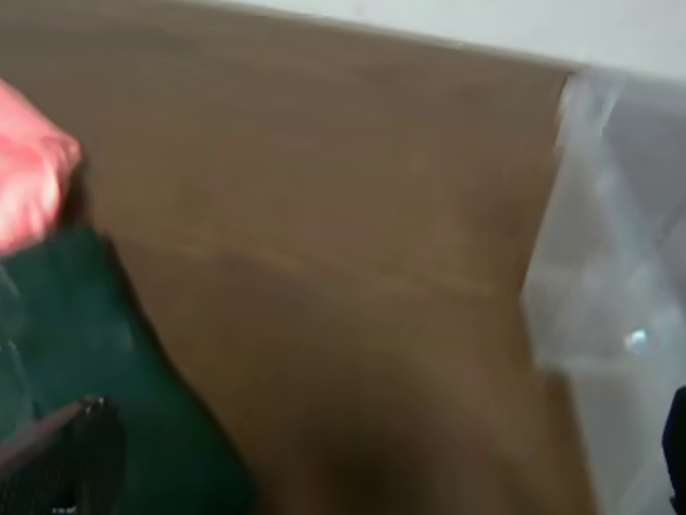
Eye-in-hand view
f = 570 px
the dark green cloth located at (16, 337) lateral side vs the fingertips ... left
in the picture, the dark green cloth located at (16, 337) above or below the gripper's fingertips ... above
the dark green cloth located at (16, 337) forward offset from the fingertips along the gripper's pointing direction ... 117mm
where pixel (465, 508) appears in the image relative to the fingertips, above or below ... below
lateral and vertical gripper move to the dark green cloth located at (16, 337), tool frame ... left by 152mm and down by 75mm
